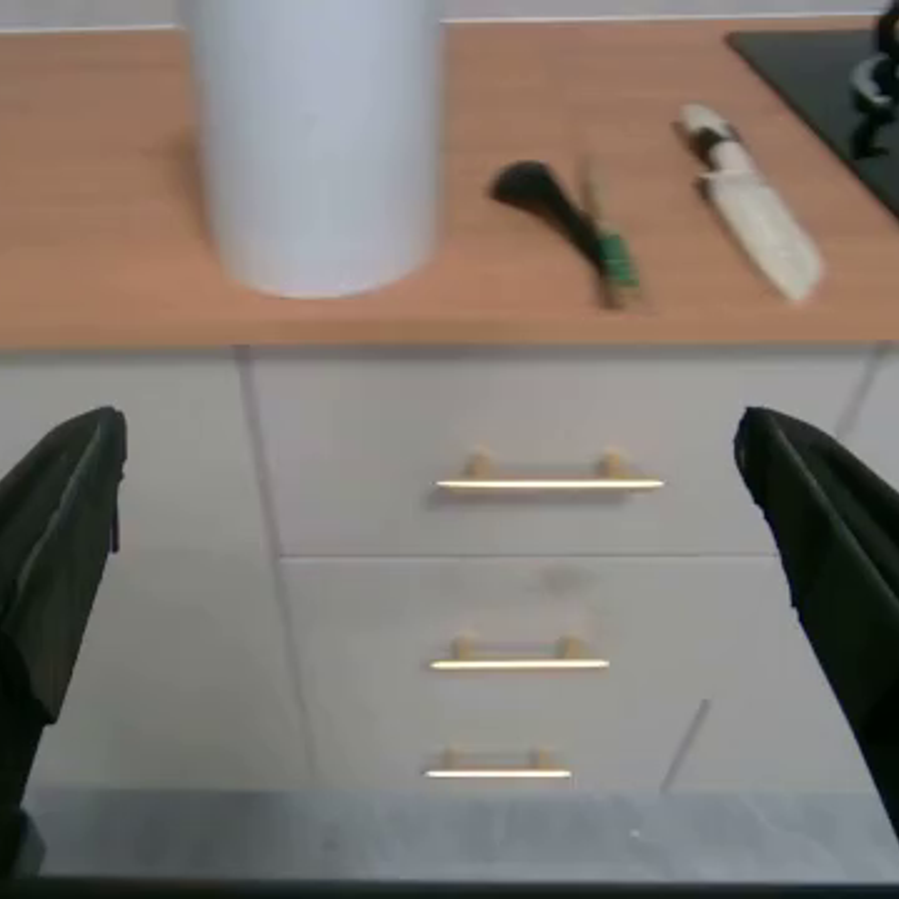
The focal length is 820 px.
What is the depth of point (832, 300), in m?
0.46
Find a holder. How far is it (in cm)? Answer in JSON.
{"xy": [313, 138], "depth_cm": 39.8}
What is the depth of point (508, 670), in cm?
66.7
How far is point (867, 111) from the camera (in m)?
0.62
